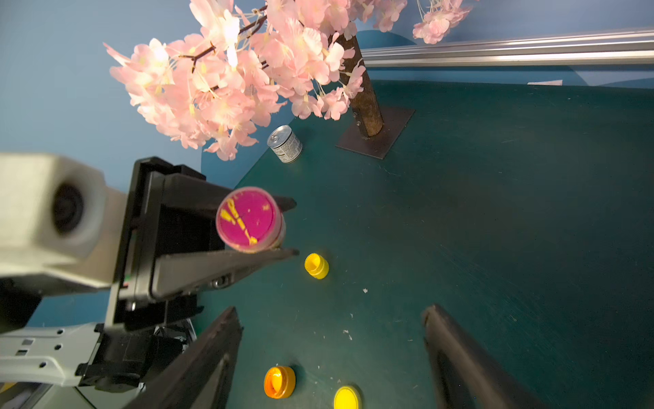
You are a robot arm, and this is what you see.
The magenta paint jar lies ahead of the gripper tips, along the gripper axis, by 4.6 centimeters.
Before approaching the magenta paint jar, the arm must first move 4.4 centimeters left and 1.4 centimeters up.
